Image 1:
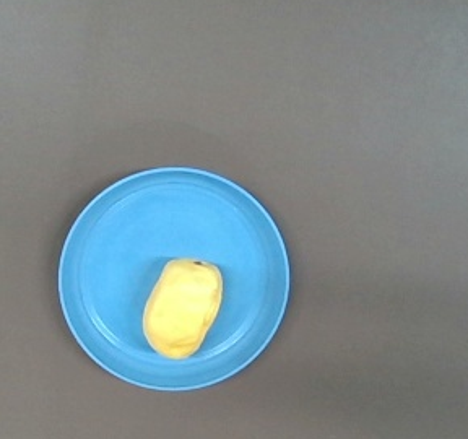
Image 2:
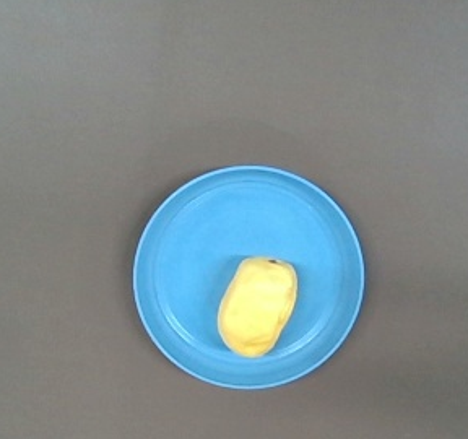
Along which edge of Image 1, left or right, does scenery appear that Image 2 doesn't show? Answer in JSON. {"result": "right"}
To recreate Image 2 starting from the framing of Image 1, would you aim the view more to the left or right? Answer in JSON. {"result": "left"}
